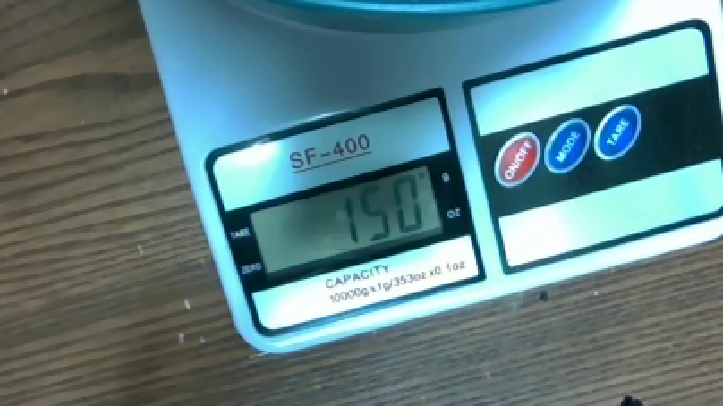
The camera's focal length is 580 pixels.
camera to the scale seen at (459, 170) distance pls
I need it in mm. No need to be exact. 165 mm
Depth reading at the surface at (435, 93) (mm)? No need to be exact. 162 mm
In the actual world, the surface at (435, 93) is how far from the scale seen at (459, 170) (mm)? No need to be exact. 22 mm
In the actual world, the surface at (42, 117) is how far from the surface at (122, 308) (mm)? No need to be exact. 65 mm
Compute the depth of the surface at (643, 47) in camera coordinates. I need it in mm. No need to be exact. 164 mm
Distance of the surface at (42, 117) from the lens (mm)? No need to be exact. 180 mm
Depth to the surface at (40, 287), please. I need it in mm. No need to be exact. 179 mm
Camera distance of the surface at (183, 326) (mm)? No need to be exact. 181 mm
